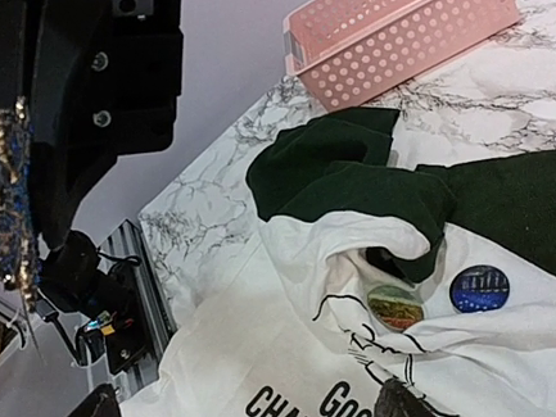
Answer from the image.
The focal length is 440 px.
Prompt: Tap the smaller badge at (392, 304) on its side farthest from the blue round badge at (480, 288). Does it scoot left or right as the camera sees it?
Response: Right.

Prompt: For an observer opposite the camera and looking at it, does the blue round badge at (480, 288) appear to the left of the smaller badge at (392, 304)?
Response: Yes.

